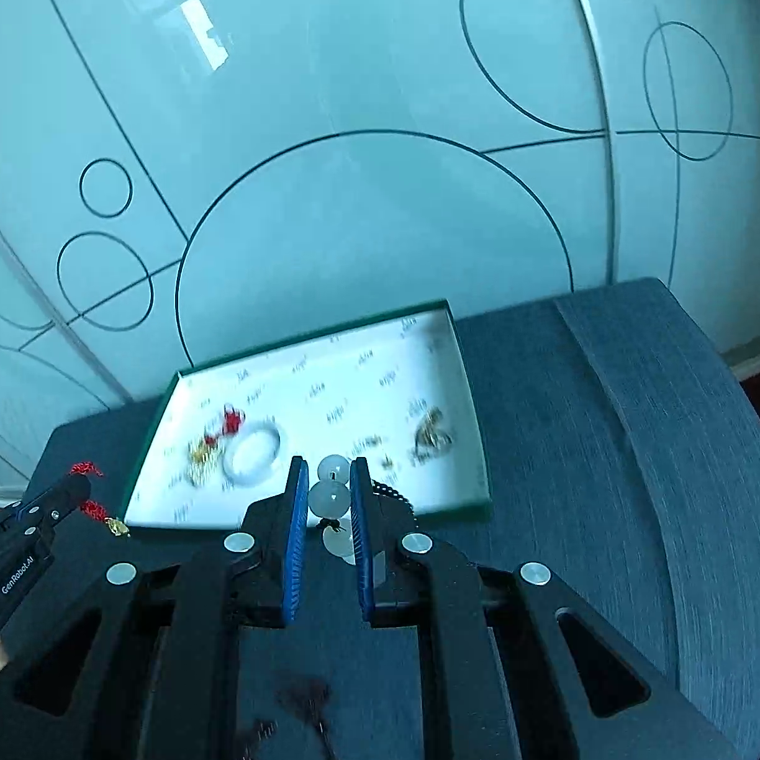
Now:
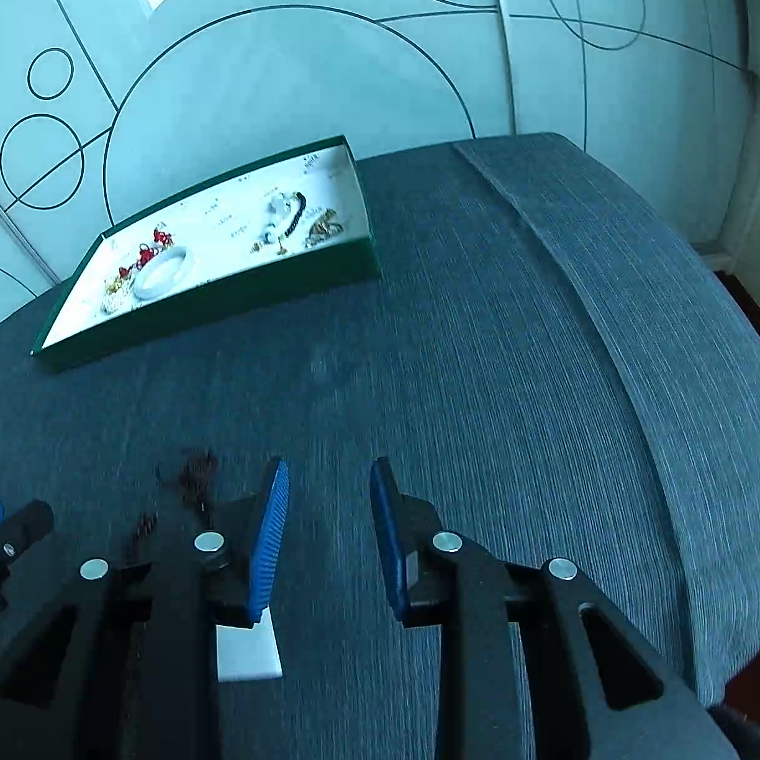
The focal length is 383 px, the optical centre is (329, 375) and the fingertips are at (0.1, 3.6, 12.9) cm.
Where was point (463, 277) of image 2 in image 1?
[563, 508]
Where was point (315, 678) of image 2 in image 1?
out of view
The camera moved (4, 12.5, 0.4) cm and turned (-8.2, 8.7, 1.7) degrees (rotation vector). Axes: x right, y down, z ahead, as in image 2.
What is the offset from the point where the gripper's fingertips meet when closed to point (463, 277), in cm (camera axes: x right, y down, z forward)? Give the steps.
In image 1: (563, 508)
Lens distortion: too large to triangulate
Depth by eye ~ 23.4 cm
Right of the camera ~ 8.8 cm
Down from the camera ~ -6.4 cm
Offset = (right, down, depth) - fingertips = (8.8, -6.4, 23.4) - (0.1, 3.6, 12.9) = (8.7, -10.0, 10.5) cm
Between the fingers? no
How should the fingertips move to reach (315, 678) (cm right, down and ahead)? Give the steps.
In image 1: out of view, so can't triangulate
Depth by eye ~ 12.6 cm
Right of the camera ~ -0.6 cm
Down from the camera ~ 13.0 cm
Offset = (right, down, depth) - fingertips = (-0.6, 13.0, 12.6) - (0.1, 3.6, 12.9) = (-0.7, 9.4, -0.3) cm
Between the fingers? no
